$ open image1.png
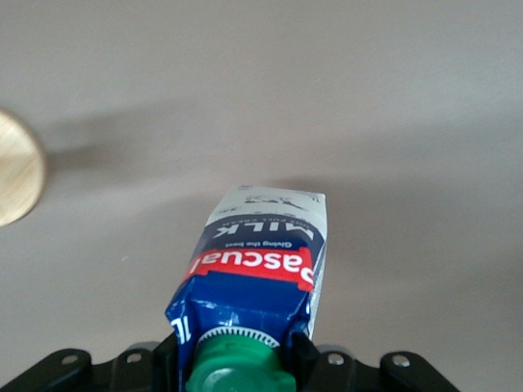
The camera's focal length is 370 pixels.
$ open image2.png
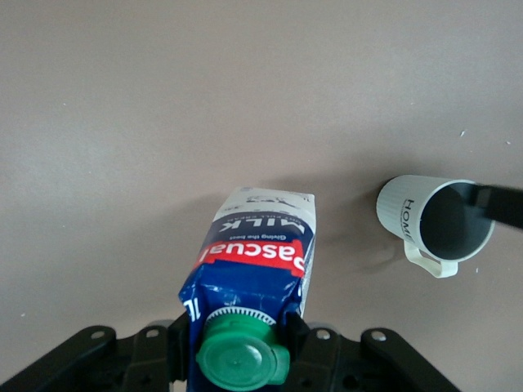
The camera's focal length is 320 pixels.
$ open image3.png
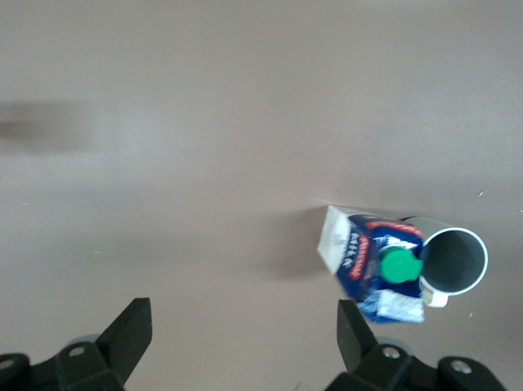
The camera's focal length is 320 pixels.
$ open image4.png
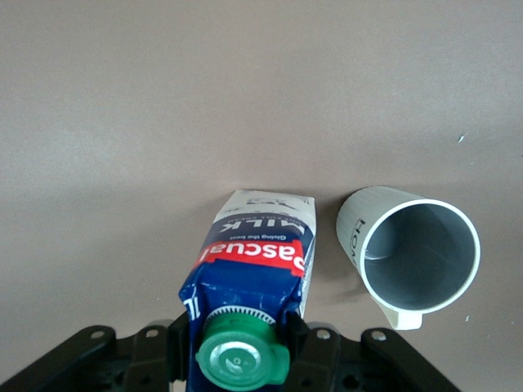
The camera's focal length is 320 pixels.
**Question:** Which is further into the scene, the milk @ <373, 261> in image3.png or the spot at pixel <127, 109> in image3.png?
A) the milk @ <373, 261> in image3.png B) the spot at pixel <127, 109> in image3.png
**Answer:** B

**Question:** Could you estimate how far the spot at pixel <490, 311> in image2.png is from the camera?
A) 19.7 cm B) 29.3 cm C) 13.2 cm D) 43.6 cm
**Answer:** D

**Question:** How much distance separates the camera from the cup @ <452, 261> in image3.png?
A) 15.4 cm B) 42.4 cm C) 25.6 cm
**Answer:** B

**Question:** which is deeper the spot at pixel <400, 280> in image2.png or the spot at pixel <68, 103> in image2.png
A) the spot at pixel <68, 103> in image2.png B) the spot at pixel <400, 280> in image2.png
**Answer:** B

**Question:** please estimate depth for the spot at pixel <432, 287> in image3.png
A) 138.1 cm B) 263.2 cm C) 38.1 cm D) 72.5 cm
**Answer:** C

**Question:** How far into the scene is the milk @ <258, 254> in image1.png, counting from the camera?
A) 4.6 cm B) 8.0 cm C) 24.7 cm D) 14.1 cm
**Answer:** D

